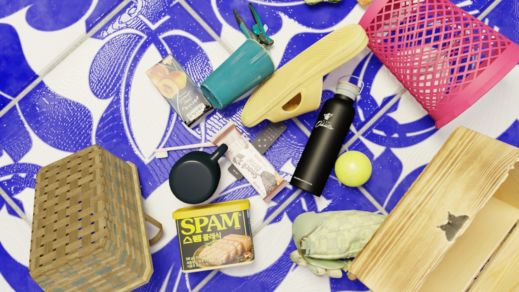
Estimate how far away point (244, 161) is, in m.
0.68
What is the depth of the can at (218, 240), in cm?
66.5
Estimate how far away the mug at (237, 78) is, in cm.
66.5
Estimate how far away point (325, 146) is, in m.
0.65
